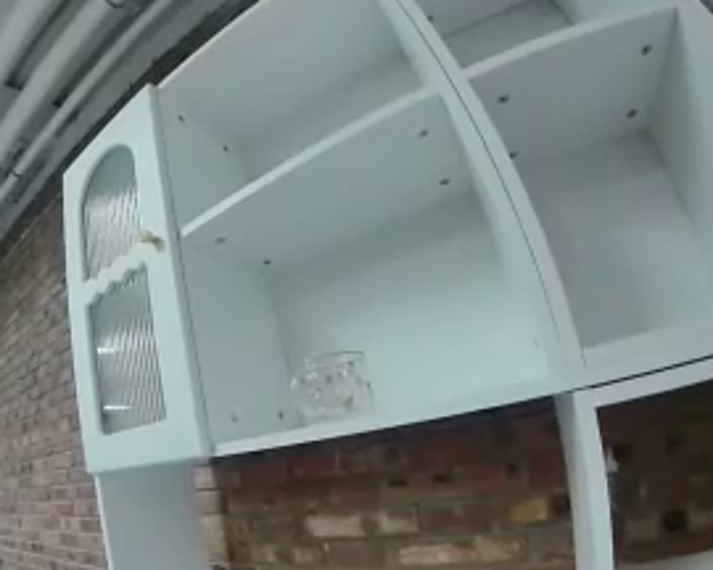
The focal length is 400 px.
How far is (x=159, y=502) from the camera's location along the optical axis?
62.6 cm

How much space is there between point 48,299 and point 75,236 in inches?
34.21

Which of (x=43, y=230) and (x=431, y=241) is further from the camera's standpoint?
(x=43, y=230)

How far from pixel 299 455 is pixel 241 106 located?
0.694 metres

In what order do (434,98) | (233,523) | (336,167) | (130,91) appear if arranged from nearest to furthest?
(434,98) → (336,167) → (233,523) → (130,91)

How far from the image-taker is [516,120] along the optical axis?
0.523 meters

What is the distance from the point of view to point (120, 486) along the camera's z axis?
1.825 ft

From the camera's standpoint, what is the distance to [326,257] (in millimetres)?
735

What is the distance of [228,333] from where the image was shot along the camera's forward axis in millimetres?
579

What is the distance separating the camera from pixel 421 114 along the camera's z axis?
1.571ft

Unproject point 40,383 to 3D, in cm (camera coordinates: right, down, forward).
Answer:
(-119.6, 33.4, 118.0)

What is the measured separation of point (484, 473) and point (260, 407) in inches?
14.95

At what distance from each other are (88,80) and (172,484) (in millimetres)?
1329

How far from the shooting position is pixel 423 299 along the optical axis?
2.155 feet

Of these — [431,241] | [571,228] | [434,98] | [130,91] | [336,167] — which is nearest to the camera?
[434,98]

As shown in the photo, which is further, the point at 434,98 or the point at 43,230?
the point at 43,230

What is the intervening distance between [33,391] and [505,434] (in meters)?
1.632

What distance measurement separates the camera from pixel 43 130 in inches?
47.67

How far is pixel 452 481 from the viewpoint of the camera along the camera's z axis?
0.633 meters

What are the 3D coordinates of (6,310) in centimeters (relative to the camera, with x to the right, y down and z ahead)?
(-160.8, 2.7, 141.5)

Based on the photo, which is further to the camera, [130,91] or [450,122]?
[130,91]

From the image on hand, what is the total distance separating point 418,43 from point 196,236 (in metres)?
0.382

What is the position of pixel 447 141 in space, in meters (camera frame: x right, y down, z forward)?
(0.118, -0.182, 0.537)
